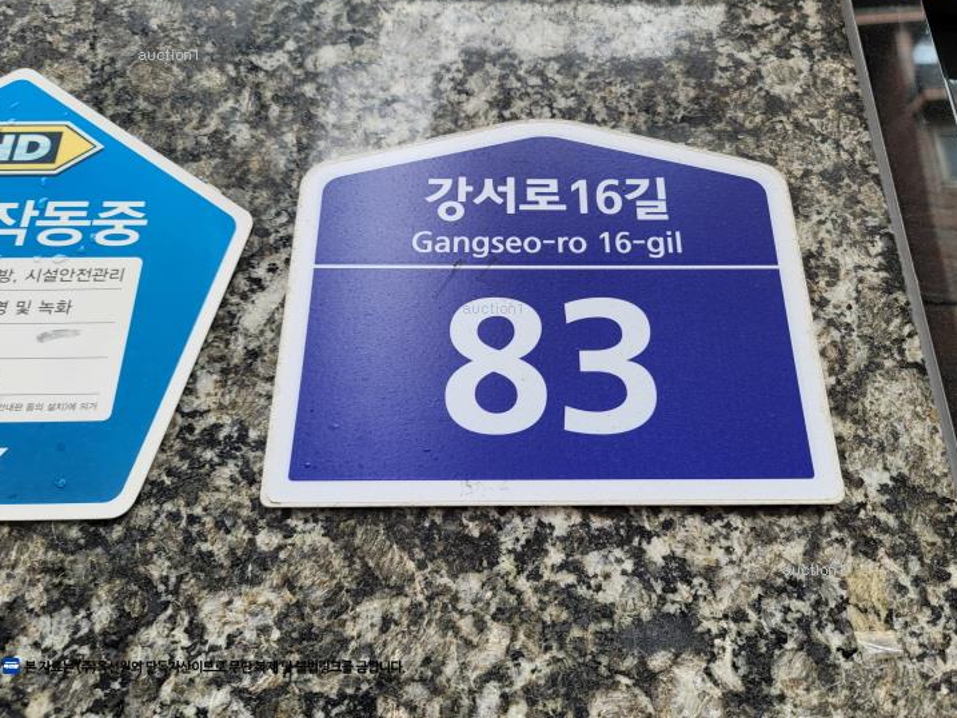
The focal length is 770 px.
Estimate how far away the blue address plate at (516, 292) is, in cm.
48.4
